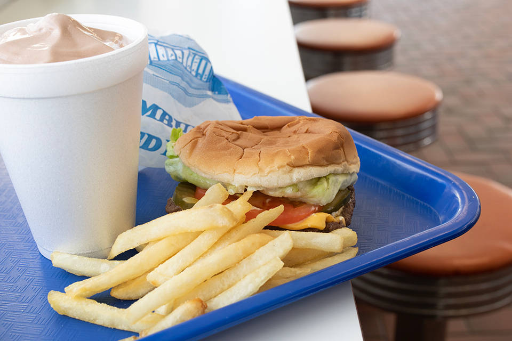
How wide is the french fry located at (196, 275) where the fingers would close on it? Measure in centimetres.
about 0.9 centimetres
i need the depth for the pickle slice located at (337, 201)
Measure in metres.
about 0.434 metres
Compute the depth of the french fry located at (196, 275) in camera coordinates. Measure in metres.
about 0.359 metres
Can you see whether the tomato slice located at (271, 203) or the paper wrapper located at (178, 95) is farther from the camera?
the paper wrapper
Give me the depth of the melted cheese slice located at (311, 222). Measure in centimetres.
about 41.7 centimetres
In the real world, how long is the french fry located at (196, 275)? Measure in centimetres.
about 7.5 centimetres
